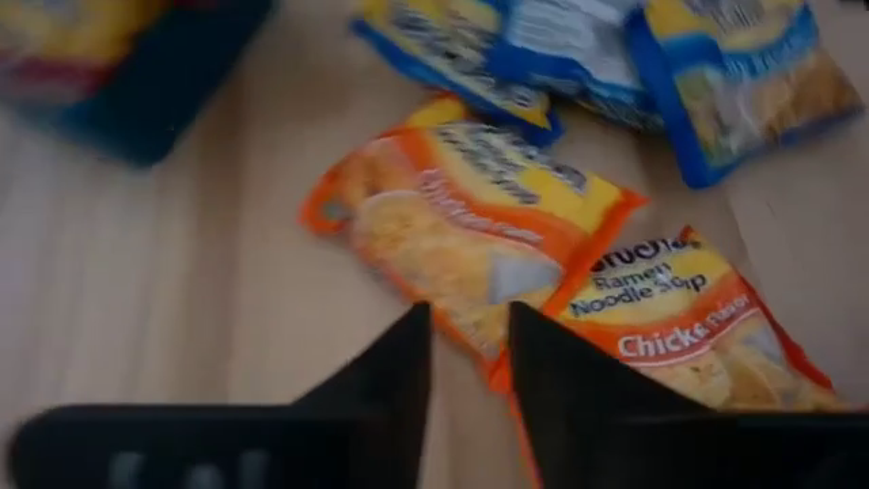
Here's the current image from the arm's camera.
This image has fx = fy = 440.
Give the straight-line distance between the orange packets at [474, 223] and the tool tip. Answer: 4.7 inches.
